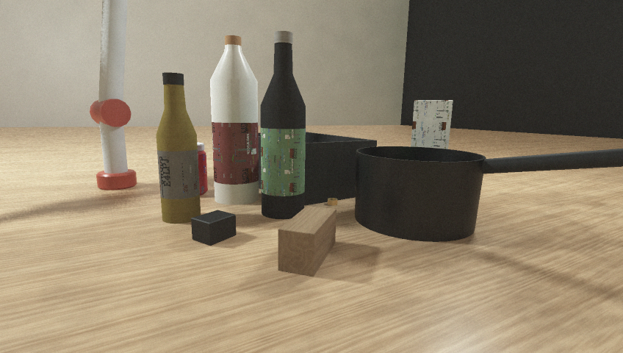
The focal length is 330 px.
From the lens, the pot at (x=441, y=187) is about 0.445 m away.
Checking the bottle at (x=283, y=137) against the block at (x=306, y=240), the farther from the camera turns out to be the bottle.
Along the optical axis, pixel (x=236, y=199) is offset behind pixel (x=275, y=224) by 0.103 m.
